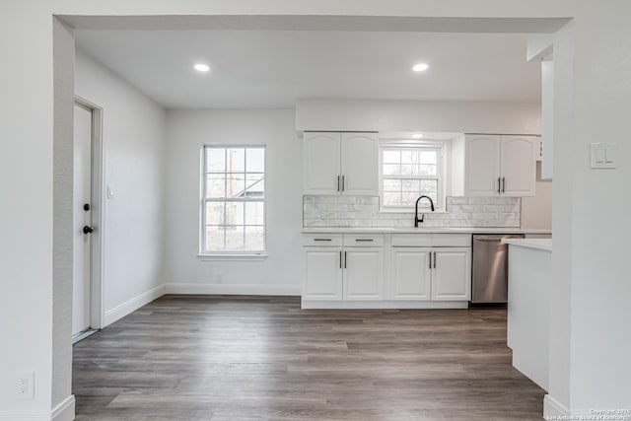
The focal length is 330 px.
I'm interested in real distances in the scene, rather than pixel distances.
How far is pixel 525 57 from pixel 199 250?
13.6 ft

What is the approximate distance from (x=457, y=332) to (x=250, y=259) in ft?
8.57

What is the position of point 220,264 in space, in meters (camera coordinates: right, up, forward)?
(-1.28, -0.73, 4.39)

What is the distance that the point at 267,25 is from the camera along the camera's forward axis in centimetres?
170

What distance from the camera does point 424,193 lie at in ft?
14.6

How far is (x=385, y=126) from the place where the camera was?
13.0 ft

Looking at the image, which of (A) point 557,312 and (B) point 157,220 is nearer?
(A) point 557,312

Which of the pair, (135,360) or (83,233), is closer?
(135,360)

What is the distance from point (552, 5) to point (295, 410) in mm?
2497

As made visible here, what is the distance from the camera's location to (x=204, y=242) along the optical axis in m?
4.47

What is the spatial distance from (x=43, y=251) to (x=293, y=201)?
9.80 ft

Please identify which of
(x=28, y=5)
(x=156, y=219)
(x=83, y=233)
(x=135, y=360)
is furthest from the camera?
(x=156, y=219)

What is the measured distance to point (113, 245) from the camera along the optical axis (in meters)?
3.28

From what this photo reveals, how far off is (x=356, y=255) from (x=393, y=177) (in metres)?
1.31

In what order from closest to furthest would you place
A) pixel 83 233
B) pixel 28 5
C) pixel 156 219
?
pixel 28 5, pixel 83 233, pixel 156 219

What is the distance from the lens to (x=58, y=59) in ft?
5.31

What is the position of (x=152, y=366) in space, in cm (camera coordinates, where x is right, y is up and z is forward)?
(-117, -112, 235)

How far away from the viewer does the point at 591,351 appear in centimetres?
162

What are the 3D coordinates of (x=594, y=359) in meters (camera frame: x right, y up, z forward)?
(1.38, -0.74, 1.62)

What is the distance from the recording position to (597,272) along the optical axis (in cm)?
162

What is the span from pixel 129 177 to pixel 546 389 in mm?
4061

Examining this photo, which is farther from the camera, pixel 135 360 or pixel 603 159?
pixel 135 360

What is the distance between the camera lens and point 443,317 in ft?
11.5
